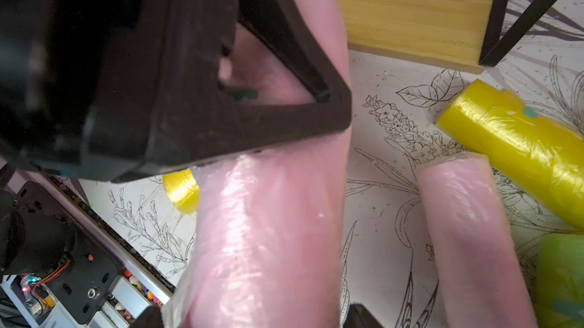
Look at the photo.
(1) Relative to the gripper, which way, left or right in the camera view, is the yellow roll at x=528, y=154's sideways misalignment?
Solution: Right
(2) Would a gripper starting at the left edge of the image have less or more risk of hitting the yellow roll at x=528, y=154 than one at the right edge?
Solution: Less
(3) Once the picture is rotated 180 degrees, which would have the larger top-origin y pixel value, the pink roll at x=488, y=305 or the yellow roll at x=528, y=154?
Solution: The yellow roll
